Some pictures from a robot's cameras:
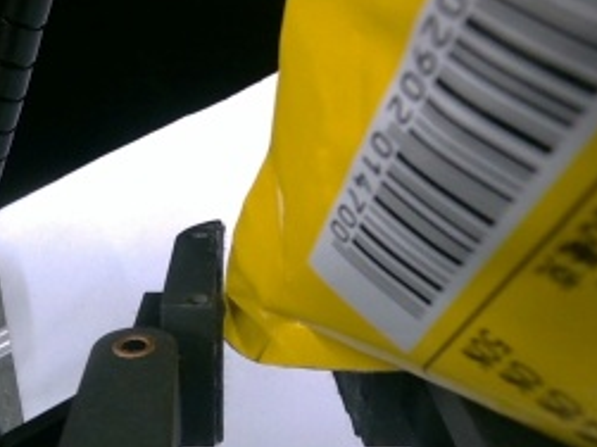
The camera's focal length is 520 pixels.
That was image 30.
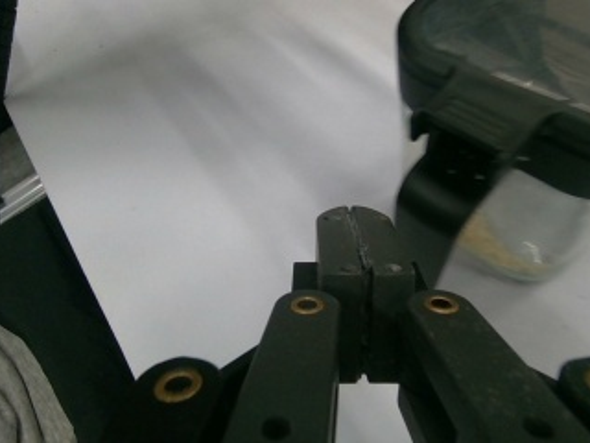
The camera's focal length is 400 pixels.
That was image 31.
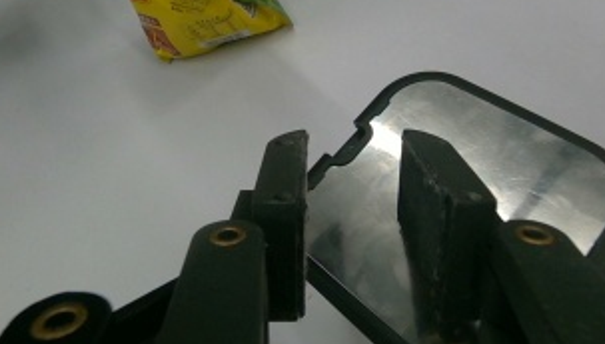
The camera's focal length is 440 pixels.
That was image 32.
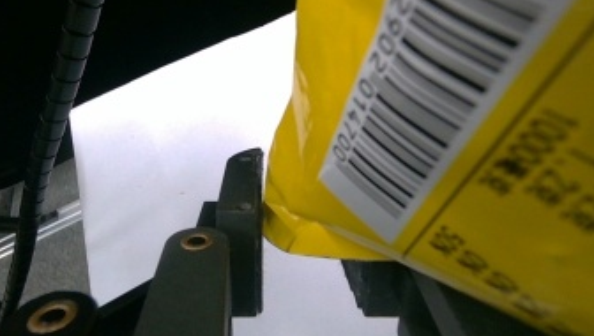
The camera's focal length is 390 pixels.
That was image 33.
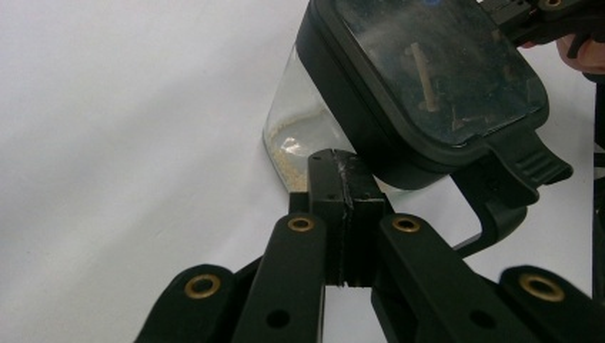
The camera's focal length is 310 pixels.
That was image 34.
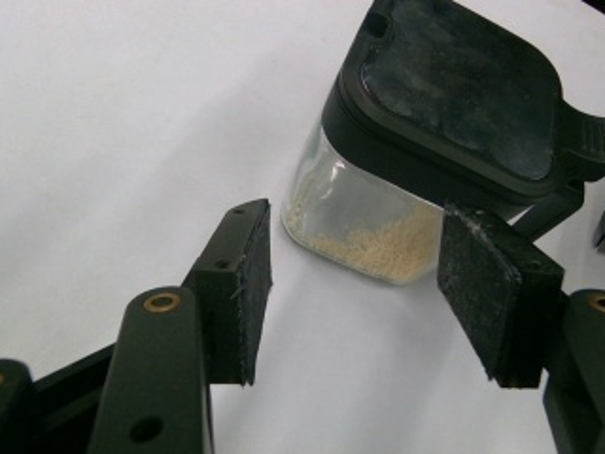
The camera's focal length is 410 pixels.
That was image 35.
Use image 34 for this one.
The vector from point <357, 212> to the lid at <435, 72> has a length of 4.4 cm.
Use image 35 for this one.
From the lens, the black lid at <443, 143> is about 12.3 cm away.
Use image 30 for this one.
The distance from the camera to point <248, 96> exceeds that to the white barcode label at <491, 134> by 38.1 cm.
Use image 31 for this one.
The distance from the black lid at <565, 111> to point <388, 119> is 11.3 cm.
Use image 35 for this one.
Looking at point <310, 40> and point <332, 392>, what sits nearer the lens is point <332, 392>.
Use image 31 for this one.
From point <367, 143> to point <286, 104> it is 5.5 cm.
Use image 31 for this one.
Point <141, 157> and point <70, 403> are 12.9 cm apart.
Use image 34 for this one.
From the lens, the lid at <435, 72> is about 8.5 cm away.
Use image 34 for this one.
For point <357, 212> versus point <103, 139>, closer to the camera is point <357, 212>.
